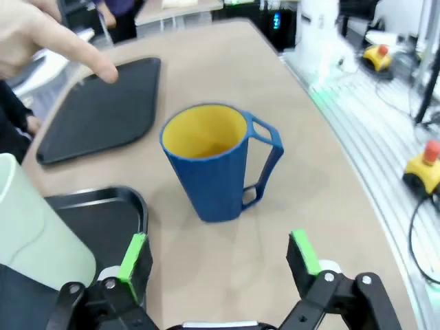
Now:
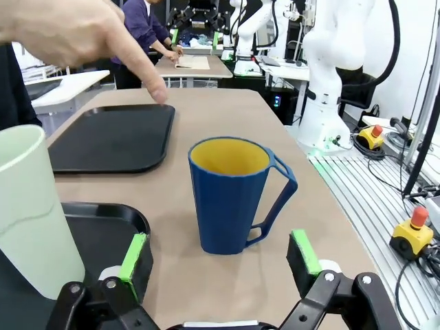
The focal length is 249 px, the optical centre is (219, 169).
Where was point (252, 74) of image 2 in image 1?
[244, 1]
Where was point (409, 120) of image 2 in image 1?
[416, 38]
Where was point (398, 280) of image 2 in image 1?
[411, 221]
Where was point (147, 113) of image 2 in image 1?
[134, 71]
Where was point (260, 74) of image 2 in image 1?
[252, 0]
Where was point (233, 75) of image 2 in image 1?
[224, 6]
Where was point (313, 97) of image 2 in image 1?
[309, 20]
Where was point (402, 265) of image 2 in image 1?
[415, 203]
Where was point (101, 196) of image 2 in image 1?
[97, 178]
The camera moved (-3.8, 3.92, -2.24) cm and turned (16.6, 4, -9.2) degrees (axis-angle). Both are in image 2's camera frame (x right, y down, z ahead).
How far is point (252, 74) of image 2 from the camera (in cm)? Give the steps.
Match in image 1: (244, 1)
Lens distortion: too large to triangulate
Depth ~ 177.7 cm
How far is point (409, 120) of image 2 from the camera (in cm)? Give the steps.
Match in image 1: (416, 38)
Lens distortion: too large to triangulate
Depth ~ 93.5 cm
